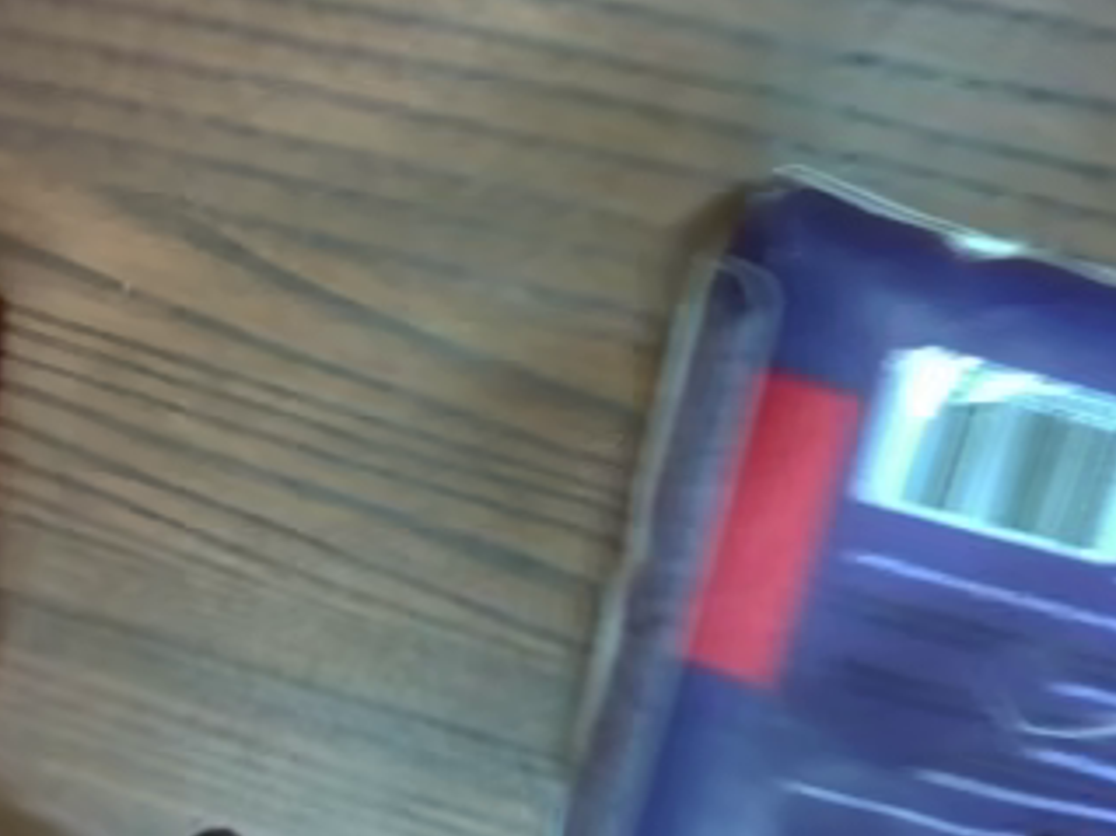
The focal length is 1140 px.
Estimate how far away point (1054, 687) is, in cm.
13.6
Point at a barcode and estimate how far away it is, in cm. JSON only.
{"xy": [1026, 456], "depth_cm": 13.0}
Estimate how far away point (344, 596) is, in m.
0.20
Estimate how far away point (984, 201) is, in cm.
17.7
